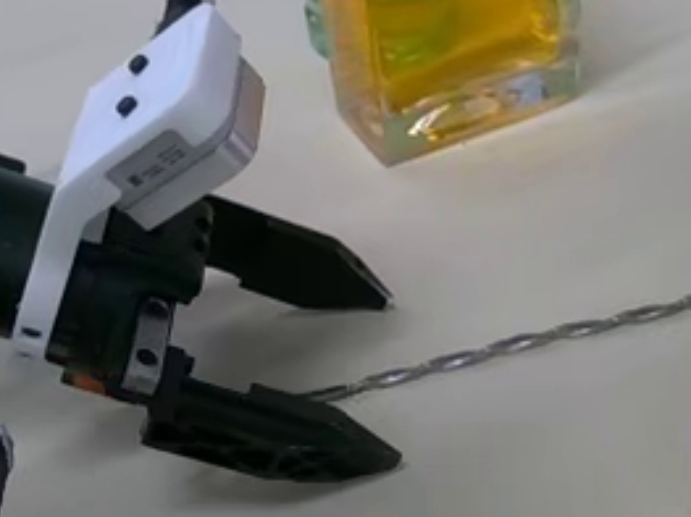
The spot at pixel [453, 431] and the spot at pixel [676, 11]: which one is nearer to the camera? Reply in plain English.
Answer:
The spot at pixel [453, 431] is the nearer one.
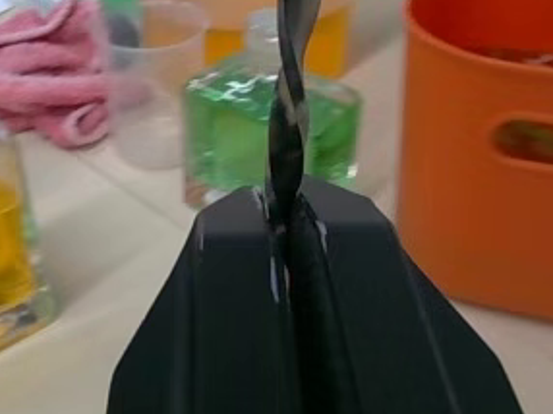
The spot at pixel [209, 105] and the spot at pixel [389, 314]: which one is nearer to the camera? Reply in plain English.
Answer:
The spot at pixel [389, 314] is the nearer one.
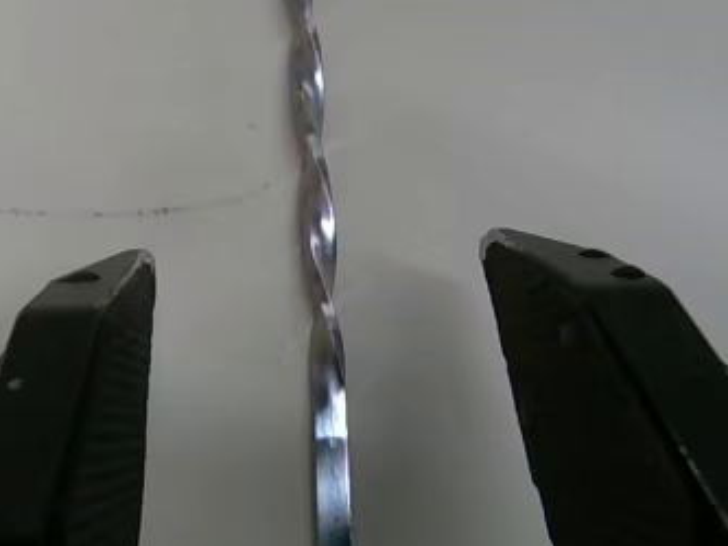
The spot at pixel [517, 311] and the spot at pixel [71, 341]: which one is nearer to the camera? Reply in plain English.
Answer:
The spot at pixel [71, 341] is the nearer one.
